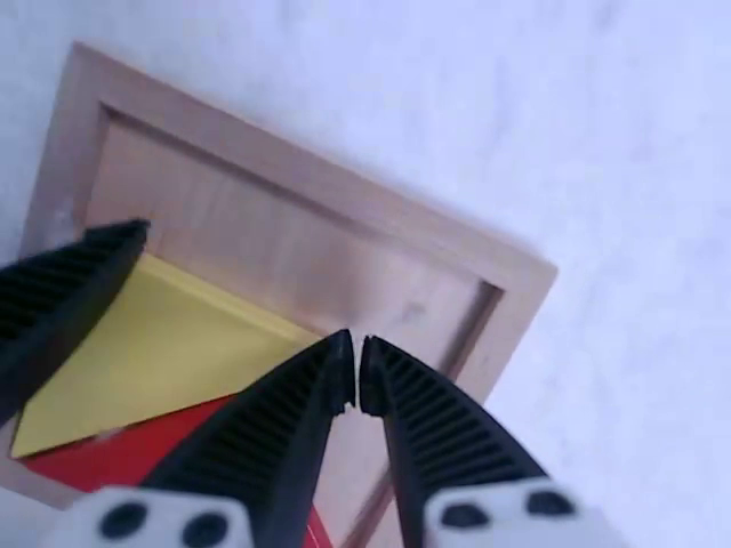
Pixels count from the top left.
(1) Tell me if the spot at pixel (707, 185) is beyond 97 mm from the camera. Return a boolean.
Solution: true
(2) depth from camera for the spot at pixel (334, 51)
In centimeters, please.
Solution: The depth is 11.8 cm.
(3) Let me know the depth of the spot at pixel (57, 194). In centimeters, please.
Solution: About 12.6 cm.
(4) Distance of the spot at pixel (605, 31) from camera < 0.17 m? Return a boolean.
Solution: true
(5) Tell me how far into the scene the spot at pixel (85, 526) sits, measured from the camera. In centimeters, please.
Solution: The camera is 6.9 cm from the spot at pixel (85, 526).
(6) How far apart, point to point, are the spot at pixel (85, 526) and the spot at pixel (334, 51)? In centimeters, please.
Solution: Estimated: 10.2 cm.
